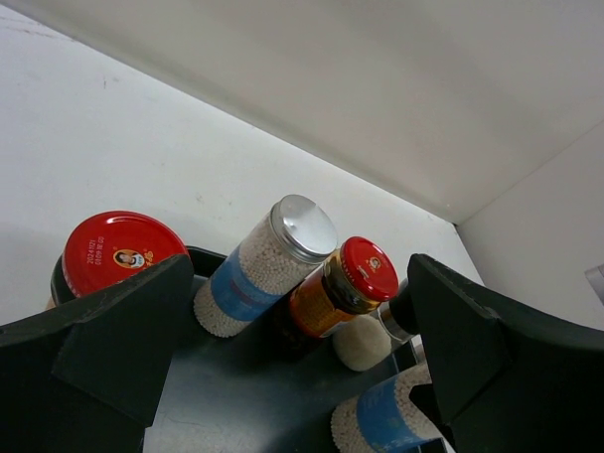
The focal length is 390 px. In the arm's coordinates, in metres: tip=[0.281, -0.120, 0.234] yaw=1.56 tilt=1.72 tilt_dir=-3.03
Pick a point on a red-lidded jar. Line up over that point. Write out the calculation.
Red-lidded jar: pixel (112, 255)
Spot straight below the gripper: (106, 444)
Error right in the picture ≈ -0.058 m
Error up in the picture ≈ 0.038 m
Picture right, in the arm's axes = (cos(yaw), sin(yaw)) = (cos(1.56), sin(1.56)) = (0.011, 1.000)
Picture up, in the arm's axes = (-sin(yaw), cos(yaw)) = (-1.000, 0.011)
Move = error right * picture right + error up * picture up = -0.058 * (0.011, 1.000) + 0.038 * (-1.000, 0.011) = (-0.039, -0.058) m
Target = tip + move = (0.281, -0.120) + (-0.039, -0.058) = (0.242, -0.178) m
Length of the move = sqrt((-0.039)^2 + (-0.058)^2) = 0.070 m
Lined up already (within 0.02 m)? 0.070 >= 0.02, so no
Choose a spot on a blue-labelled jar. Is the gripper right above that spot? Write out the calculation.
Blue-labelled jar: pixel (382, 417)
Spot straight below the gripper: (106, 444)
Error right in the picture ≈ 0.198 m
Error up in the picture ≈ 0.045 m
Picture right, in the arm's axes = (cos(yaw), sin(yaw)) = (cos(1.56), sin(1.56)) = (0.011, 1.000)
Picture up, in the arm's axes = (-sin(yaw), cos(yaw)) = (-1.000, 0.011)
Move = error right * picture right + error up * picture up = 0.198 * (0.011, 1.000) + 0.045 * (-1.000, 0.011) = (-0.043, 0.198) m
Target = tip + move = (0.281, -0.120) + (-0.043, 0.198) = (0.238, 0.078) m
Length of the move = sqrt((-0.043)^2 + 0.198^2) = 0.203 m
Lined up (within 0.02 m)? 0.203 >= 0.02, so no
